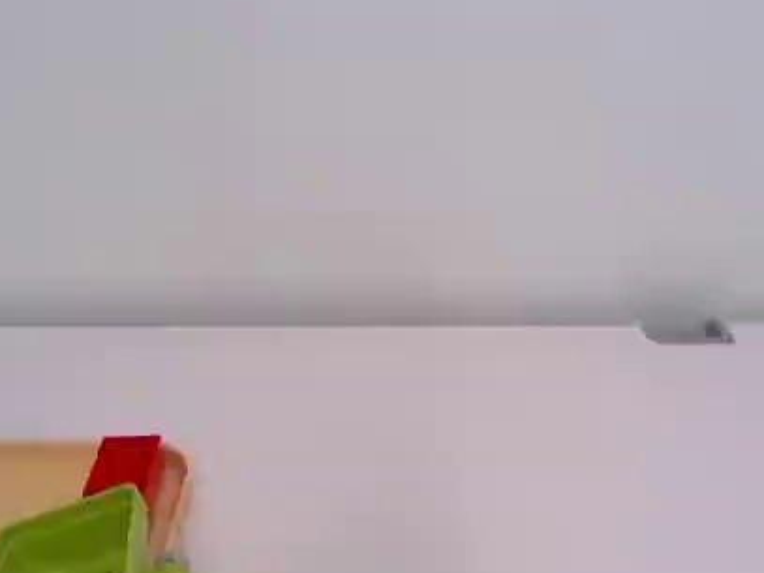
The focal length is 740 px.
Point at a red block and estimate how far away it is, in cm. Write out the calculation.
Pixel: (126, 461)
Edge pixels: (97, 459), (162, 475)
Size in the image = sqrt((162 - 97)^2 + (475 - 459)^2) = 67 px
Real size ≈ 3.5 cm
Distance = focal length * real size / size in the image = 740 * 3.5 / 67 = 38.7 cm
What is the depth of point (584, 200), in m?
0.55
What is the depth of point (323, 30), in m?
0.48
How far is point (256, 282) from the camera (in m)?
0.57
